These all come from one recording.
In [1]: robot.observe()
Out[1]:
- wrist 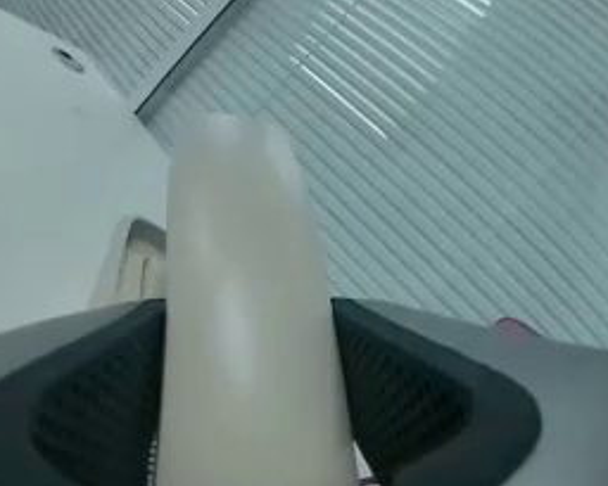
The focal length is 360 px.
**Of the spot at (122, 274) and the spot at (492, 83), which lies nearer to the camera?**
The spot at (122, 274)

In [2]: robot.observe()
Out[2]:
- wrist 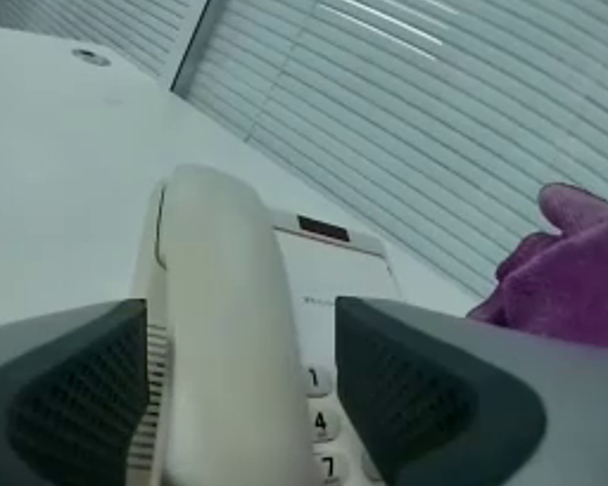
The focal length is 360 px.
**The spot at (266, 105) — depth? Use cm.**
About 53 cm

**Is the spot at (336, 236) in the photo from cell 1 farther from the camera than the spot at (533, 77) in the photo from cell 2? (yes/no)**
Yes

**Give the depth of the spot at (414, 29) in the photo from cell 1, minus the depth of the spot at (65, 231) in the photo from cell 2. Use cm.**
25 cm

